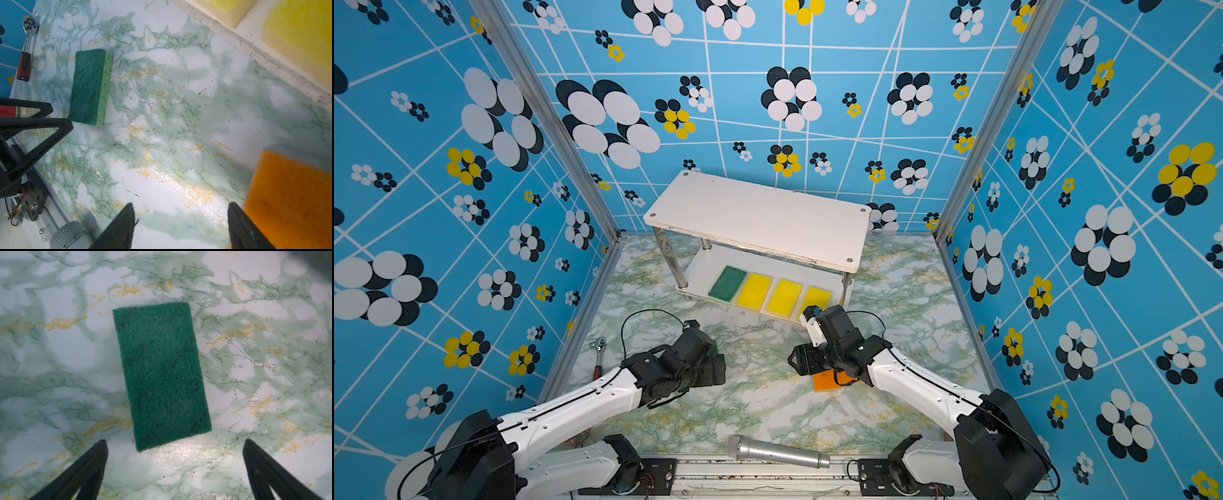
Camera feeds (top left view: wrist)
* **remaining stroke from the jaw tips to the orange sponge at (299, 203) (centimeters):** 1.3
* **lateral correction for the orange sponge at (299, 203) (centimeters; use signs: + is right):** +9.3
